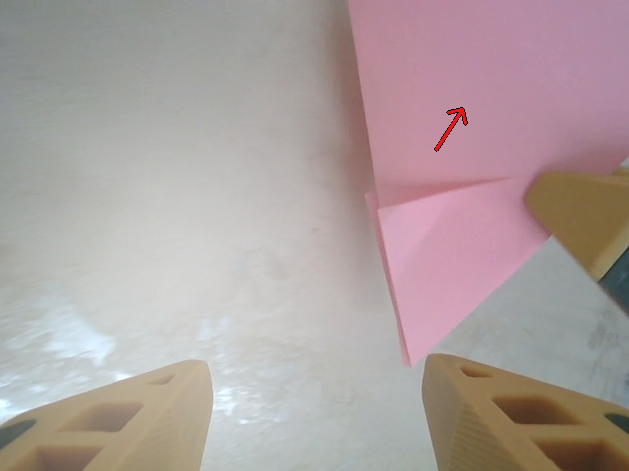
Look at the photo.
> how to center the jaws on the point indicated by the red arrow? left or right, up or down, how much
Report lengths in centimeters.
6 cm to the right and 5 cm up
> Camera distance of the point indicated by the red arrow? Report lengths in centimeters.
16 cm
